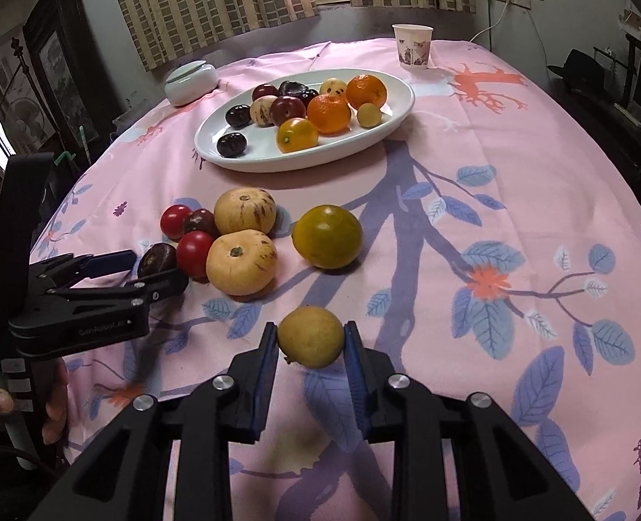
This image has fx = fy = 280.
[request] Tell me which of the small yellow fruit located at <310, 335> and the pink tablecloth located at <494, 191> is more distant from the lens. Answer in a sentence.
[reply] Of the small yellow fruit located at <310, 335> and the pink tablecloth located at <494, 191>, the more distant from the viewpoint is the pink tablecloth.
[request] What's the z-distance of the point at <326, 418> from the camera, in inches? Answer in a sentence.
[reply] The range from the camera to the point at <326, 418> is 4.7in.
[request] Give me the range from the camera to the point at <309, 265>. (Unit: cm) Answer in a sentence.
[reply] Seen from the camera, the point at <309, 265> lies at a depth of 17.8cm.
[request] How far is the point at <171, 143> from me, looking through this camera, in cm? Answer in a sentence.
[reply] The estimated depth of the point at <171, 143> from the camera is 37.1cm.
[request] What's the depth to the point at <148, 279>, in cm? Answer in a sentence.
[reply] In this image, the depth of the point at <148, 279> is roughly 15.6cm.
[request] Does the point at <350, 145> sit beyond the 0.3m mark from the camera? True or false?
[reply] false
